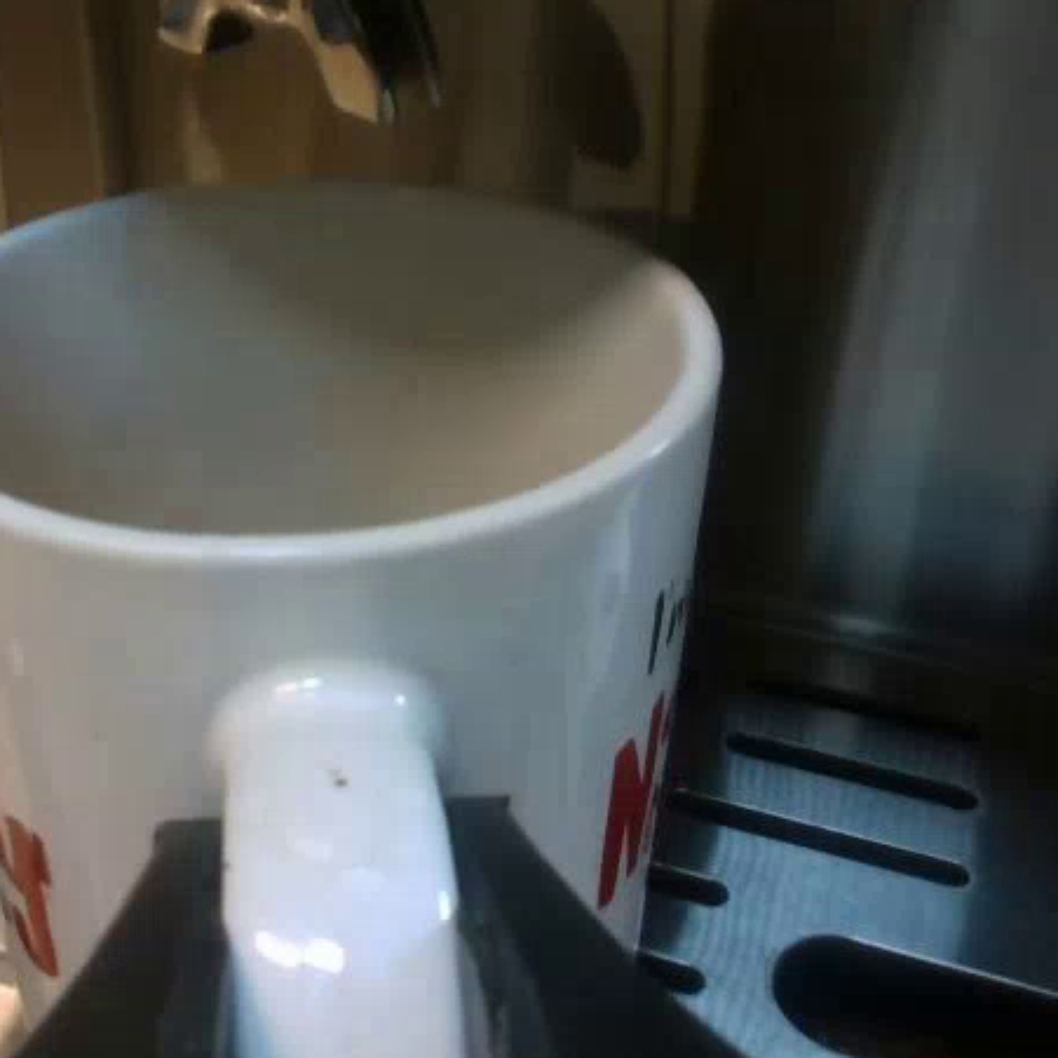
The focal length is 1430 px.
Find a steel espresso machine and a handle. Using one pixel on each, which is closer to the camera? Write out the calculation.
Steel espresso machine: pixel (843, 163), depth ≈ 19.7 cm
Handle: pixel (338, 885), depth ≈ 9.4 cm
Depths: 9.4 < 19.7
Answer: handle
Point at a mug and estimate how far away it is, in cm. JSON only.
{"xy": [296, 491], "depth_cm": 18.7}
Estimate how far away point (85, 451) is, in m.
0.169
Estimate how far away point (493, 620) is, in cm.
11.8
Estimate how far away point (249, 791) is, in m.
0.103
